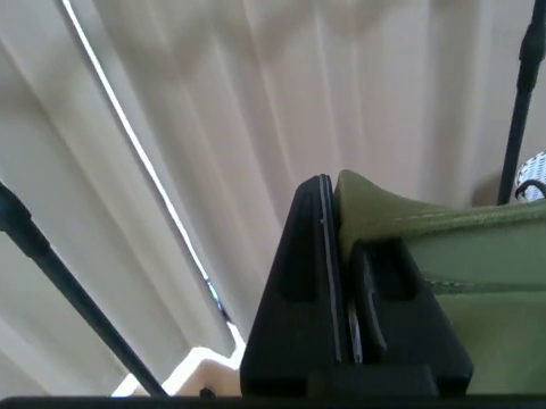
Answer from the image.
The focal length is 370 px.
Find the depth of the spot at column 253, row 32. Give it in cm. No need to be exact.
Answer:
59 centimetres
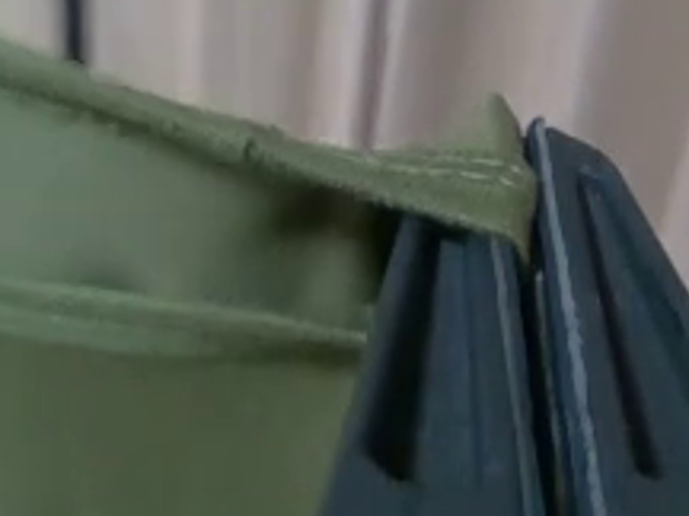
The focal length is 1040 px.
Find the depth of the spot at column 496, row 49. Give it in cm. No need to be exact.
Answer:
76 centimetres
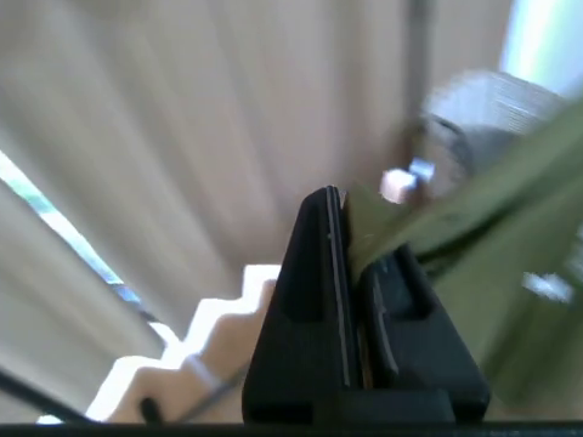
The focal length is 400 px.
Find the depth of the spot at column 164, row 321. Give it in cm. No need to be exact.
Answer:
92 centimetres
